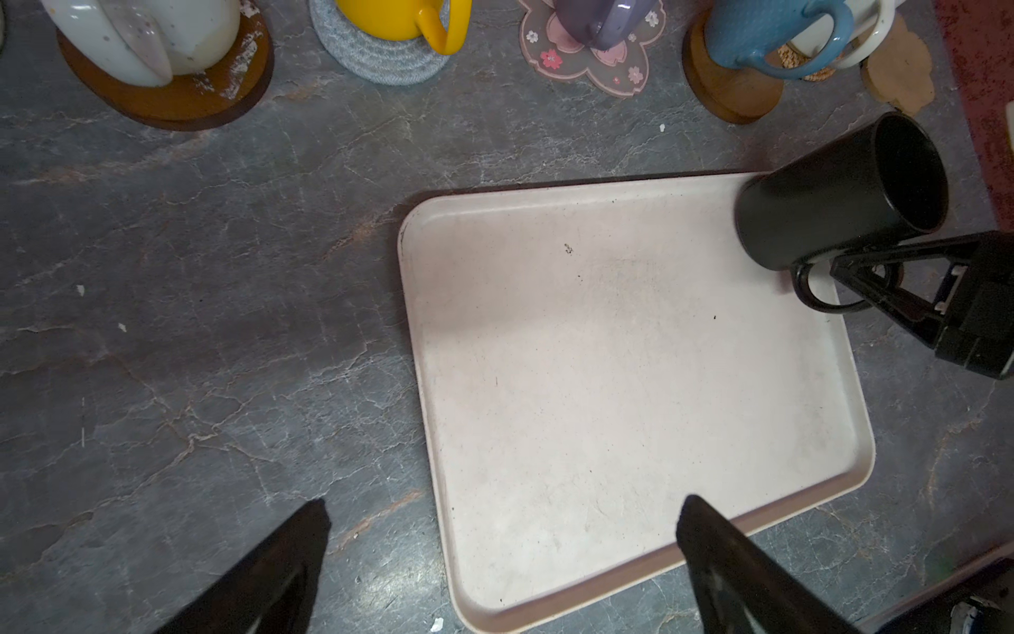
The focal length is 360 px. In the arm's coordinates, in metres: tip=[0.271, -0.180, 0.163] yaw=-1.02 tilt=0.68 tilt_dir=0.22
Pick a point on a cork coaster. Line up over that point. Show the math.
Cork coaster: at (202, 100)
Where the gripper would land: (447, 434)
Offset right in the picture ≈ -0.156 m
Offset up in the picture ≈ 0.195 m
Picture right, in the arm's axes = (cos(yaw), sin(yaw)) = (cos(-1.02), sin(-1.02)) = (0.523, -0.852)
Picture up, in the arm's axes = (-sin(yaw), cos(yaw)) = (0.852, 0.523)
Move = offset right * picture right + offset up * picture up = -0.156 * (0.523, -0.852) + 0.195 * (0.852, 0.523) = (0.085, 0.235) m
Goal = tip + move = (0.271, -0.180) + (0.085, 0.235) = (0.356, 0.055) m
Distance to move = sqrt(0.085^2 + 0.235^2) = 0.250 m
Lined up to begin with (within 0.02 m)? 0.250 >= 0.02, so no
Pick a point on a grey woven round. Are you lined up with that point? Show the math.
Grey woven round: at (385, 62)
Where the gripper would land: (447, 434)
Offset right in the picture ≈ -0.050 m
Offset up in the picture ≈ 0.247 m
Picture right, in the arm's axes = (cos(yaw), sin(yaw)) = (cos(-1.02), sin(-1.02)) = (0.523, -0.852)
Picture up, in the arm's axes = (-sin(yaw), cos(yaw)) = (0.852, 0.523)
Move = offset right * picture right + offset up * picture up = -0.050 * (0.523, -0.852) + 0.247 * (0.852, 0.523) = (0.184, 0.172) m
Goal = tip + move = (0.271, -0.180) + (0.184, 0.172) = (0.455, -0.008) m
Distance to move = sqrt(0.184^2 + 0.172^2) = 0.252 m
Lined up (within 0.02 m)? 0.252 >= 0.02, so no
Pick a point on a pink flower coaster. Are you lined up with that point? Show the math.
Pink flower coaster: at (561, 58)
Where the gripper would land: (447, 434)
Offset right in the picture ≈ 0.090 m
Offset up in the picture ≈ 0.285 m
Picture right, in the arm's axes = (cos(yaw), sin(yaw)) = (cos(-1.02), sin(-1.02)) = (0.523, -0.852)
Picture up, in the arm's axes = (-sin(yaw), cos(yaw)) = (0.852, 0.523)
Move = offset right * picture right + offset up * picture up = 0.090 * (0.523, -0.852) + 0.285 * (0.852, 0.523) = (0.290, 0.072) m
Goal = tip + move = (0.271, -0.180) + (0.290, 0.072) = (0.561, -0.108) m
Distance to move = sqrt(0.290^2 + 0.072^2) = 0.299 m
Lined up (within 0.02 m)? 0.299 >= 0.02, so no
